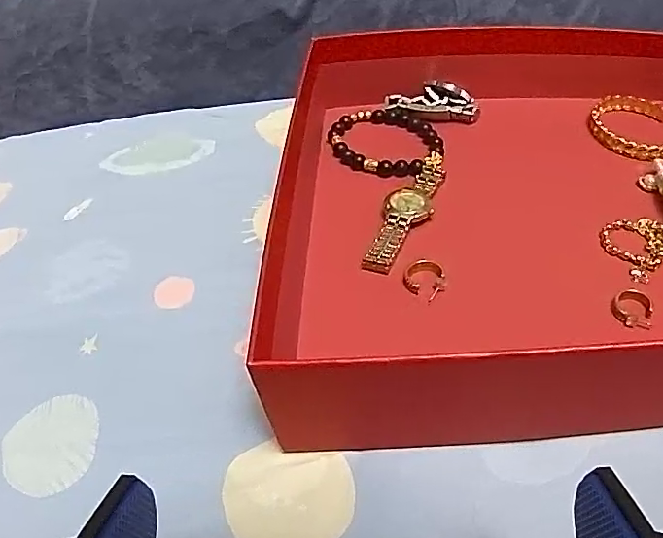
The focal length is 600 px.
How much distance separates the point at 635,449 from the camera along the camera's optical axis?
0.180m

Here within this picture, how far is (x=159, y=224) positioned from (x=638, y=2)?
0.687m

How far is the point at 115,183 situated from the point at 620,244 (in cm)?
27.8

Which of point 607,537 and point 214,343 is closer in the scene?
point 607,537

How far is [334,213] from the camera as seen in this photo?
0.289 metres

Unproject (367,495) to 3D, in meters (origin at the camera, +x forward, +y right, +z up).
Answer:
(0.184, 0.011, -0.073)

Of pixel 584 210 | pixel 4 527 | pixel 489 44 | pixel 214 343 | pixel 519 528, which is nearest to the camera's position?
pixel 519 528

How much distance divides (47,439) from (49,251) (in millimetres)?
124

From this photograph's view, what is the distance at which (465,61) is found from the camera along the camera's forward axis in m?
0.339

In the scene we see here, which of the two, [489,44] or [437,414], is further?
[489,44]

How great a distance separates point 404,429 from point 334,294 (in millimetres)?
79

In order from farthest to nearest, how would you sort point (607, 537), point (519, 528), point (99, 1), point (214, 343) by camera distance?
point (99, 1) → point (214, 343) → point (519, 528) → point (607, 537)

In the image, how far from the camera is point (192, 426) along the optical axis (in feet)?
0.698

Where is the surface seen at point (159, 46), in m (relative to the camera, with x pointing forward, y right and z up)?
(0.816, -0.252, 0.328)

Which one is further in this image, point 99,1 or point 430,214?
point 99,1

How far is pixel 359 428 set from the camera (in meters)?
0.185

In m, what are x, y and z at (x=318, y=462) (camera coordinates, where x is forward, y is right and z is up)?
(0.196, -0.005, -0.065)

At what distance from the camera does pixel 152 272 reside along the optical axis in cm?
27.8

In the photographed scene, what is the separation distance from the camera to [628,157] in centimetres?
29.9

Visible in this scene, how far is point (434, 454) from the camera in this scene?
0.630ft

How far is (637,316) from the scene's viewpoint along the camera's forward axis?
21.9 cm

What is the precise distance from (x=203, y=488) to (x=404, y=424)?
73 millimetres

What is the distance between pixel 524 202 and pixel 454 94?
3.48 inches
